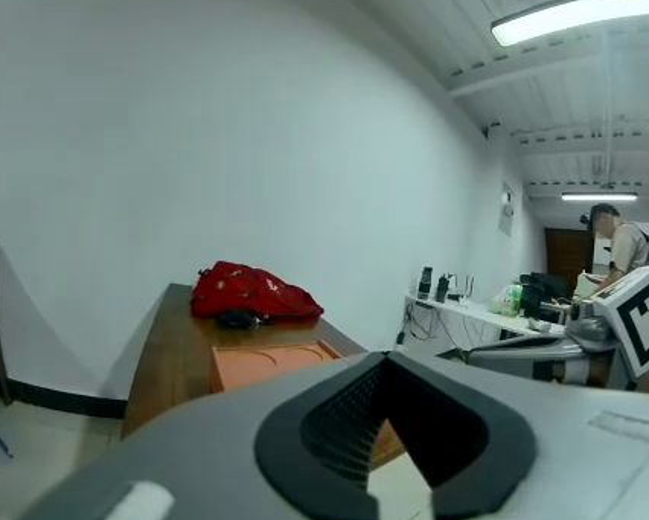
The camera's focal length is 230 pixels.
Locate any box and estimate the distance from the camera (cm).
(274, 360), 44 cm
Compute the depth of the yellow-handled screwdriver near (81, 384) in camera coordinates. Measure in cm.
I'd need a view that shows the yellow-handled screwdriver, and this one doesn't.
